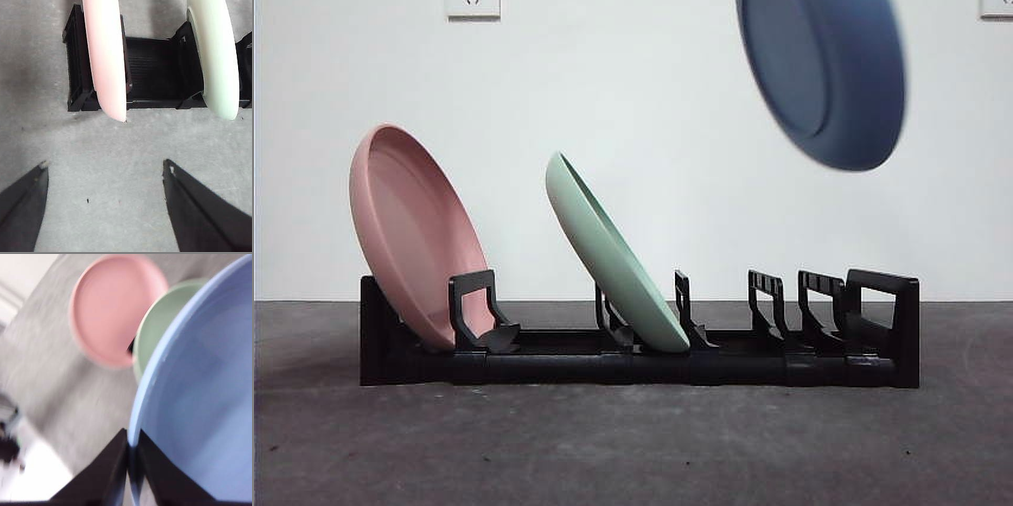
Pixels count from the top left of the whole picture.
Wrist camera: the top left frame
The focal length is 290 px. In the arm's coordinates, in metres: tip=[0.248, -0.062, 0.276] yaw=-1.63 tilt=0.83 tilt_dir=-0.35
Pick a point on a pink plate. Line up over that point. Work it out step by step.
Pink plate: at (105, 31)
Going straight down, the gripper lands at: (42, 210)
Error right in the image ~ 0.023 m
Error up in the image ~ 0.136 m
Image right, in the arm's axes = (cos(yaw), sin(yaw)) = (cos(-1.63), sin(-1.63)) = (-0.059, -0.998)
Image up, in the arm's axes = (-sin(yaw), cos(yaw)) = (0.998, -0.059)
Move = error right * image right + error up * image up = 0.023 * (-0.059, -0.998) + 0.136 * (0.998, -0.059) = (0.134, -0.031) m
New position = tip + move = (0.248, -0.062) + (0.134, -0.031) = (0.382, -0.093) m
Distance to move = sqrt(0.134**2 + (-0.031)**2) = 0.138 m
Already lined up (within 0.02 m)? 0.138 >= 0.02, so no
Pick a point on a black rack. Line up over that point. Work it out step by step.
Black rack: at (153, 69)
Going straight down, the gripper lands at: (42, 210)
Error right in the image ~ 0.151 m
Error up in the image ~ 0.210 m
Image right, in the arm's axes = (cos(yaw), sin(yaw)) = (cos(-1.63), sin(-1.63)) = (-0.059, -0.998)
Image up, in the arm's axes = (-sin(yaw), cos(yaw)) = (0.998, -0.059)
Move = error right * image right + error up * image up = 0.151 * (-0.059, -0.998) + 0.210 * (0.998, -0.059) = (0.201, -0.163) m
New position = tip + move = (0.248, -0.062) + (0.201, -0.163) = (0.449, -0.225) m
Distance to move = sqrt(0.201**2 + (-0.163)**2) = 0.259 m
Already lined up (within 0.02 m)? 0.259 >= 0.02, so no
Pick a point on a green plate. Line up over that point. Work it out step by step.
Green plate: at (213, 43)
Going straight down, the gripper lands at: (42, 210)
Error right in the image ~ 0.149 m
Error up in the image ~ 0.161 m
Image right, in the arm's axes = (cos(yaw), sin(yaw)) = (cos(-1.63), sin(-1.63)) = (-0.059, -0.998)
Image up, in the arm's axes = (-sin(yaw), cos(yaw)) = (0.998, -0.059)
Move = error right * image right + error up * image up = 0.149 * (-0.059, -0.998) + 0.161 * (0.998, -0.059) = (0.152, -0.158) m
New position = tip + move = (0.248, -0.062) + (0.152, -0.158) = (0.400, -0.220) m
Distance to move = sqrt(0.152**2 + (-0.158)**2) = 0.219 m
Already lined up (within 0.02 m)? 0.219 >= 0.02, so no
